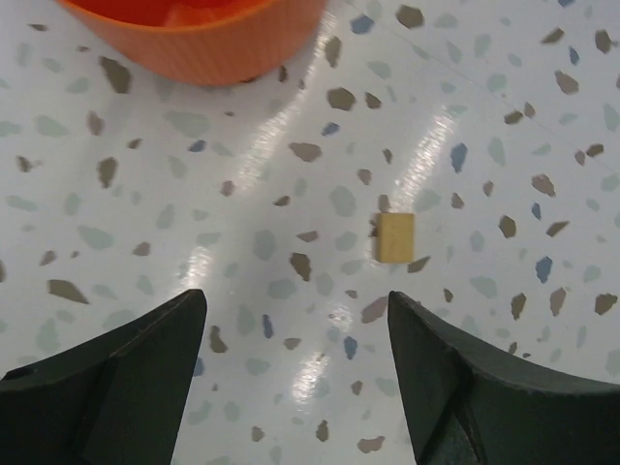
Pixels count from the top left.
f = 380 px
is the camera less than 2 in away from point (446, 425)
No.

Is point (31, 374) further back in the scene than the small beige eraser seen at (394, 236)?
No.

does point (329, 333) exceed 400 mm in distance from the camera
No.

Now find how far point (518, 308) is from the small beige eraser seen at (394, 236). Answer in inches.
4.4 in.

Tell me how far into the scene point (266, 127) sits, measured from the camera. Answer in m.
0.240 m.

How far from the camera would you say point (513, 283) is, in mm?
267 mm.

